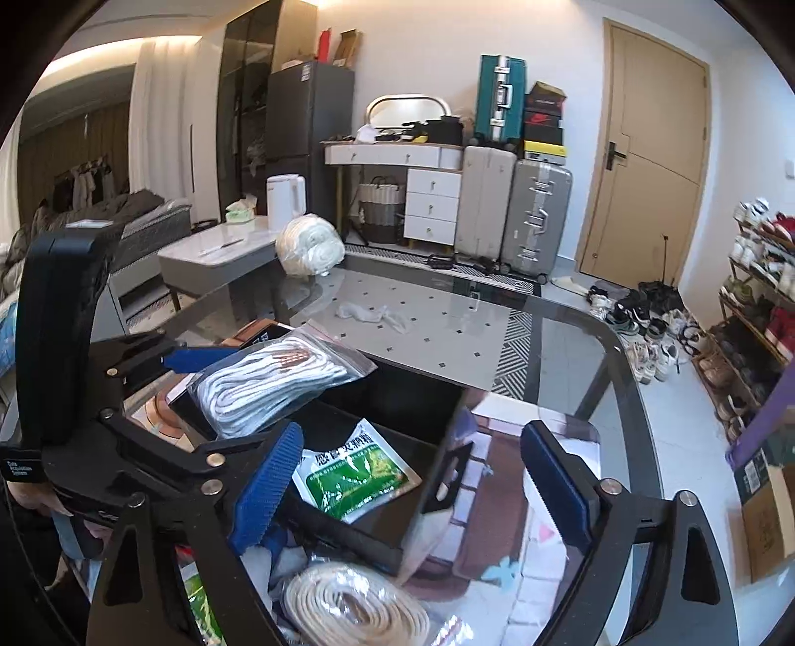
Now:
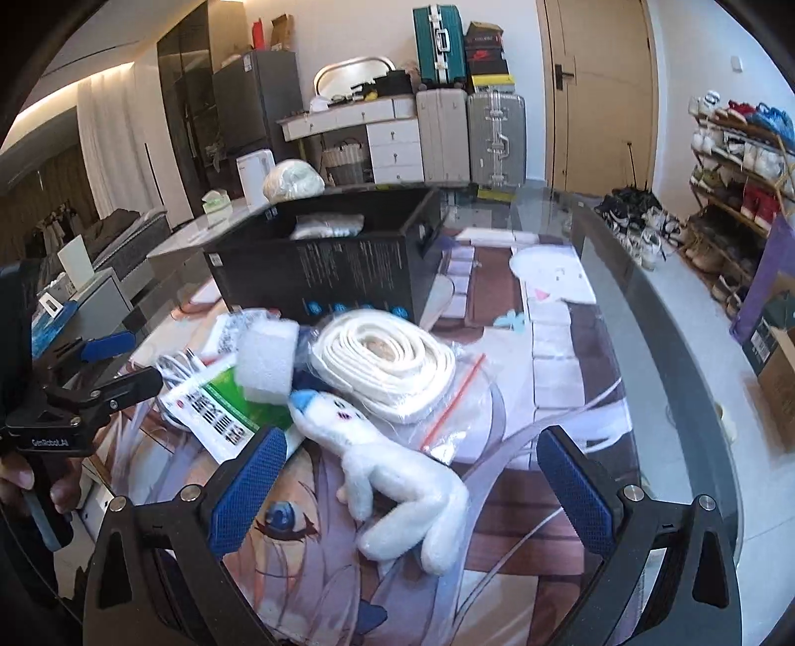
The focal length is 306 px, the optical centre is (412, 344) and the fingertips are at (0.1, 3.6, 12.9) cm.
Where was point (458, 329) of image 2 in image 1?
[443, 578]
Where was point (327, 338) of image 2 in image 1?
[303, 588]
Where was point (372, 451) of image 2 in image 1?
out of view
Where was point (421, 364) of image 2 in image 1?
[395, 634]
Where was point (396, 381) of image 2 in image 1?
out of view
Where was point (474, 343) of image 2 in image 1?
[455, 600]
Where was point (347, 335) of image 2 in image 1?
[324, 593]
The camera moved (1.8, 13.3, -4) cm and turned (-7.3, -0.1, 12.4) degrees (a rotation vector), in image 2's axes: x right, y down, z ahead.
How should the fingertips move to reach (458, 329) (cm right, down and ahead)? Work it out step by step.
Same point in image 1: (443, 578)
Lens distortion: too large to triangulate
Depth by eye ≈ 21.1 cm
Right of the camera = (x - centre x) · depth / focal length = (458 - 412) · 21.1 / 306 = 3.2 cm
Down from the camera = (y - centre y) · depth / focal length = (329 - 344) · 21.1 / 306 = -1.0 cm
From the fingertips = (right, down, depth) - fingertips = (3.2, -1.0, 21.1) - (0.1, 3.6, 12.9) = (3.1, -4.6, 8.2) cm
Between the fingers? no
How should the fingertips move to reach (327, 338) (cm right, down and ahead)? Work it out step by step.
Same point in image 1: (303, 588)
Lens distortion: too large to triangulate
Depth by eye ≈ 17.6 cm
Right of the camera = (x - centre x) · depth / focal length = (327 - 412) · 17.6 / 306 = -4.9 cm
Down from the camera = (y - centre y) · depth / focal length = (338 - 344) · 17.6 / 306 = -0.3 cm
From the fingertips = (right, down, depth) - fingertips = (-4.9, -0.3, 17.6) - (0.1, 3.6, 12.9) = (-5.0, -3.9, 4.7) cm
Between the fingers? no
